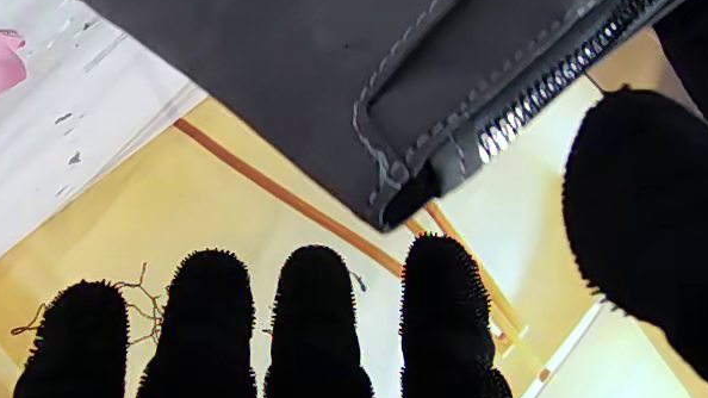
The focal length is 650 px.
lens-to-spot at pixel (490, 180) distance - 660 millimetres
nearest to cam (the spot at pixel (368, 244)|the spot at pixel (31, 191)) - the spot at pixel (31, 191)
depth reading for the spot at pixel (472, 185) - 651 millimetres
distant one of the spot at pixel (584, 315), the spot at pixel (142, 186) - the spot at pixel (584, 315)
